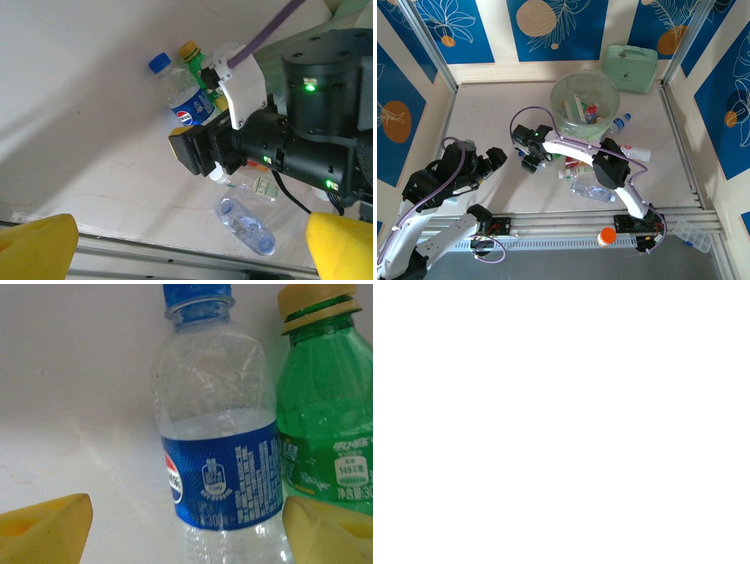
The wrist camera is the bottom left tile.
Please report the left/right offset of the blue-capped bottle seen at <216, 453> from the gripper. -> right by 10 millimeters
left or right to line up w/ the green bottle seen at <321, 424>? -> right
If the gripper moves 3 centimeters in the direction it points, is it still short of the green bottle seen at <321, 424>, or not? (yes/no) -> no
